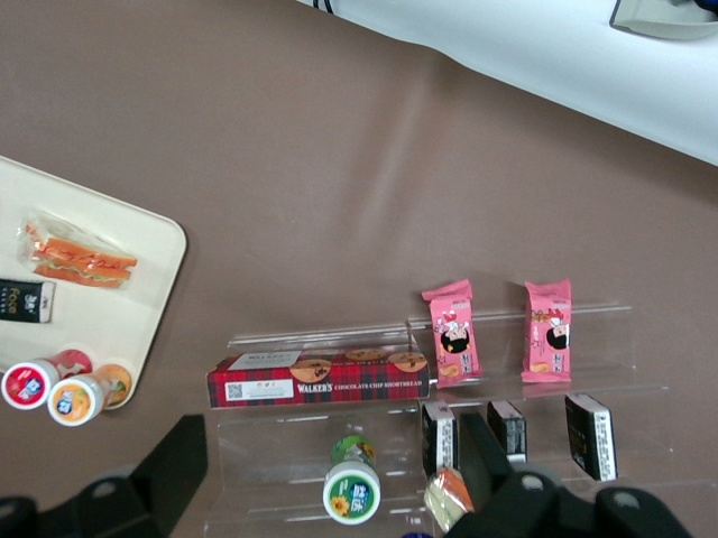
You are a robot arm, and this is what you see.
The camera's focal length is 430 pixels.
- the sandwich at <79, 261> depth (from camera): 0.534 meters
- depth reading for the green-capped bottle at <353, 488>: 0.406 meters
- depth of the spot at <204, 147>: 0.570 meters
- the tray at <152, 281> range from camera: 0.570 meters
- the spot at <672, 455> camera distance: 0.580 meters
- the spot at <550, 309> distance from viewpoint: 0.510 meters
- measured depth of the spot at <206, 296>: 0.572 meters
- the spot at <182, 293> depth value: 0.572 meters
